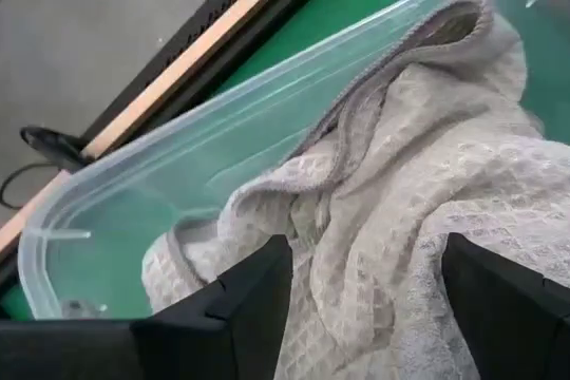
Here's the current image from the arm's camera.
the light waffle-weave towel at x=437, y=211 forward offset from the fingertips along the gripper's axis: 0.012 meters
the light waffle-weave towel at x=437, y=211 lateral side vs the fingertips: right
